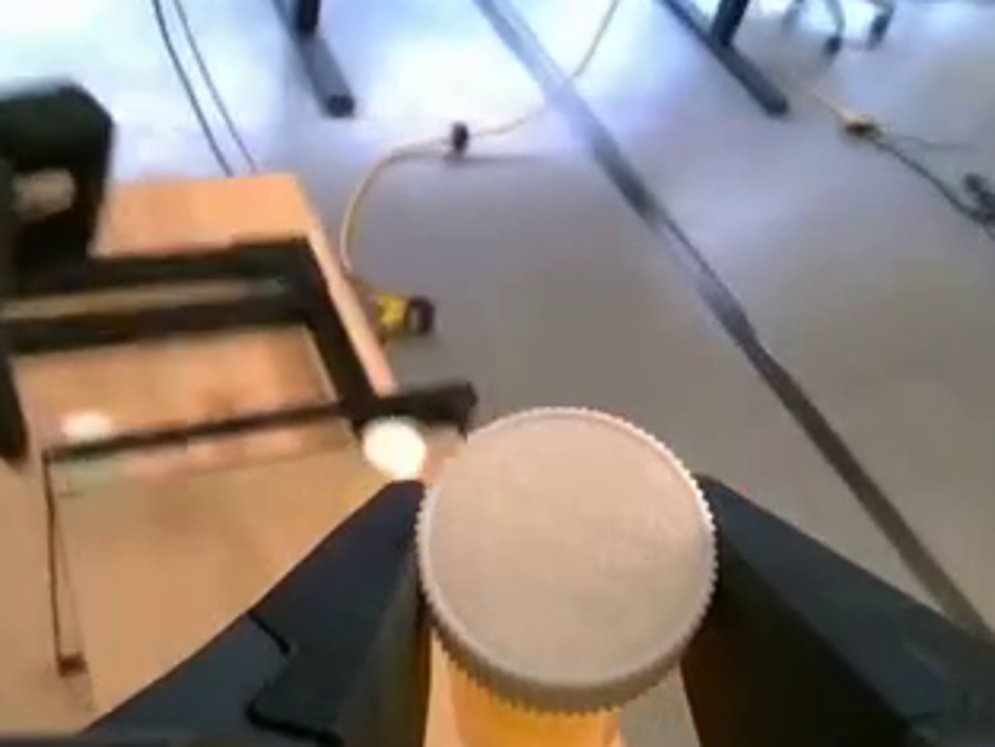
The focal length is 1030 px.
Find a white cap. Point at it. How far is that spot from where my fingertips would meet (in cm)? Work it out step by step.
Where the fingertips would meet: pixel (562, 519), depth ~ 10.9 cm
White cap: pixel (561, 551), depth ~ 8.7 cm
Ahead = object depth - fingertip depth = 8.7 - 10.9 = -2.2 cm
Right of the fingertips ~ -0.2 cm
Down from the fingertips ~ -0.1 cm
Distance = sqrt(ahead**2 + right**2 + down**2) = sqrt((-2.2)**2 + (-0.2)**2 + (-0.1)**2) = 2.2 cm
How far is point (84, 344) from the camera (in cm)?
70.5
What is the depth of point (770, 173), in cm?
284.4
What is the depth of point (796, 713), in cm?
7.3
